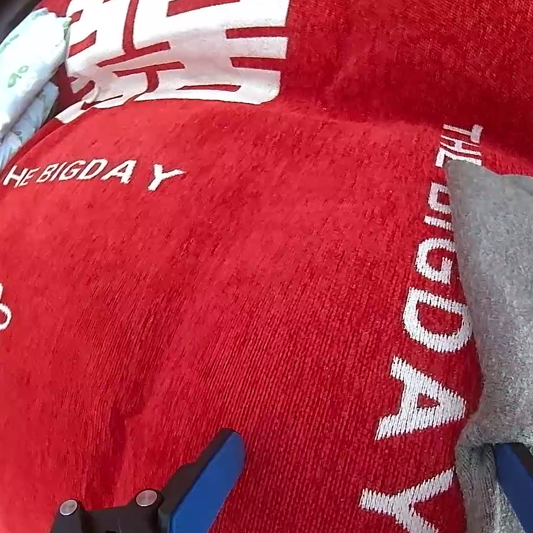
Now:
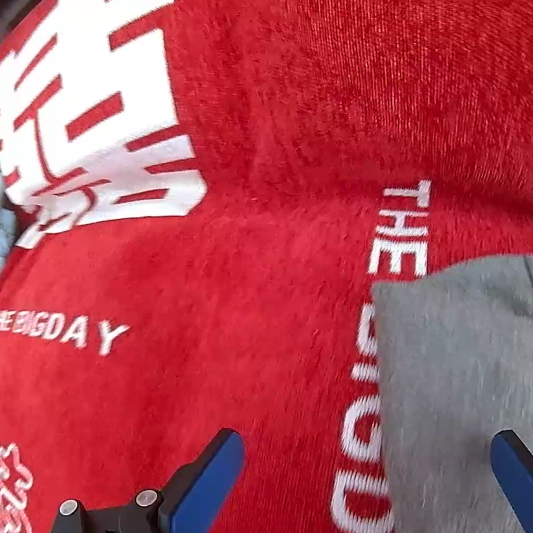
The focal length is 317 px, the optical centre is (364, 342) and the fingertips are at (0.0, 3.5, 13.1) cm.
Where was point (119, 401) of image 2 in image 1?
[156, 231]
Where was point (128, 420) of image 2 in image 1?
[162, 248]
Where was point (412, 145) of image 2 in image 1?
[484, 88]
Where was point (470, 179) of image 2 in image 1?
[520, 126]
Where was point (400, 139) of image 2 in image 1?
[476, 82]
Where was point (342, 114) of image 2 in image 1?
[437, 53]
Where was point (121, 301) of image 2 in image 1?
[180, 152]
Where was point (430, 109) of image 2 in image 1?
[505, 67]
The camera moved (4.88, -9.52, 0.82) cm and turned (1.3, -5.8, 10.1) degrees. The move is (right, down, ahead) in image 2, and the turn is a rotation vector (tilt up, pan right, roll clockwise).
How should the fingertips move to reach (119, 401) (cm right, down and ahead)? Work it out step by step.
Match in image 1: (156, 231)
Lens distortion: too large to triangulate
Estimated depth ~ 18.8 cm
Right of the camera ~ -19.0 cm
Down from the camera ~ 4.6 cm
Offset = (right, down, depth) - fingertips = (-19.0, 4.6, 18.8) - (0.0, 3.5, 13.1) = (-19.0, 1.1, 5.7) cm
Would closing now pinch that exact spot? no
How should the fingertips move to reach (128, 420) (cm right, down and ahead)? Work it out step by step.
Match in image 1: (162, 248)
Lens distortion: too large to triangulate
Estimated depth ~ 18.4 cm
Right of the camera ~ -17.8 cm
Down from the camera ~ 5.9 cm
Offset = (right, down, depth) - fingertips = (-17.8, 5.9, 18.4) - (0.0, 3.5, 13.1) = (-17.8, 2.4, 5.3) cm
Would closing now pinch that exact spot? no
